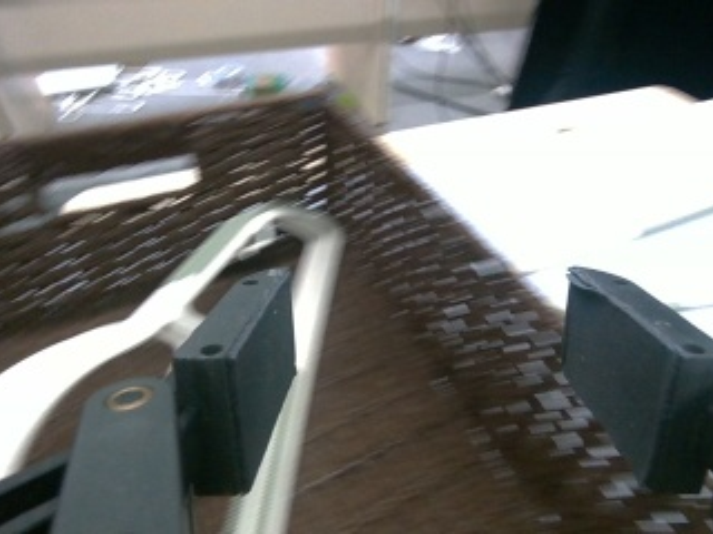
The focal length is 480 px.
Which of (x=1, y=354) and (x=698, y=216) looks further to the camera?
(x=698, y=216)

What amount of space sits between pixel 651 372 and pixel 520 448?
0.573 feet

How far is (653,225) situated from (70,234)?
0.444 metres

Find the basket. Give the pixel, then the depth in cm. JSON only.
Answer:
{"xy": [288, 239], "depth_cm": 36.1}

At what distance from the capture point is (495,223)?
1.323 ft

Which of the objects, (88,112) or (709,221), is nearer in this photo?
(709,221)

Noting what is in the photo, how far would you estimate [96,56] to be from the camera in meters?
1.406

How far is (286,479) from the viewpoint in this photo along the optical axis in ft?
0.791

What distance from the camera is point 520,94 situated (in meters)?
1.453

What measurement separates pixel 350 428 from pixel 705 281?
29.9 centimetres

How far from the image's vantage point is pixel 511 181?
1.477 ft

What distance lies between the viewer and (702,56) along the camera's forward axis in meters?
1.060

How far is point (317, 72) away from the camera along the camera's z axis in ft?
6.812

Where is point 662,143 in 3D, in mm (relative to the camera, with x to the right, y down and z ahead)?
(341, -137, 509)

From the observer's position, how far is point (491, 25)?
64.40 inches

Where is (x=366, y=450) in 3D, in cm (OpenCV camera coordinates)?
(0.6, 9.6, 25.3)

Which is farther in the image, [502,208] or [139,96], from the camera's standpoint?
[139,96]
